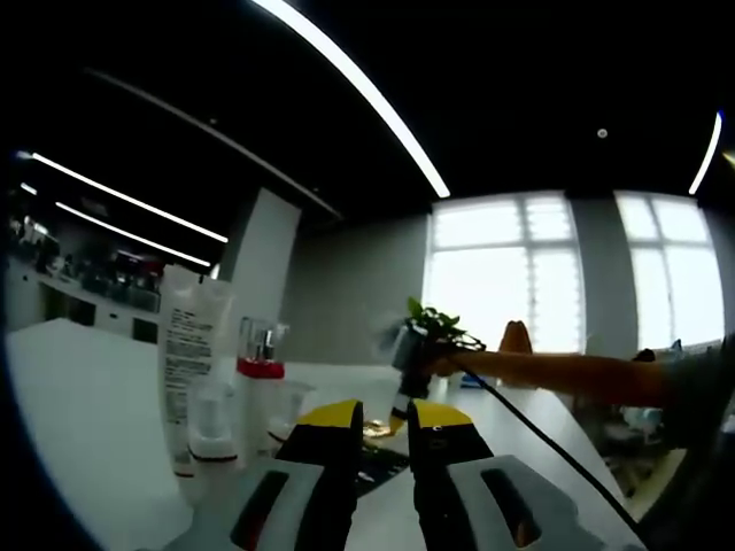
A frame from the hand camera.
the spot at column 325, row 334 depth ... 10.3 feet
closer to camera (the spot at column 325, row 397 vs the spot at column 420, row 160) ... The spot at column 325, row 397
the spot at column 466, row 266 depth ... 8.3 feet
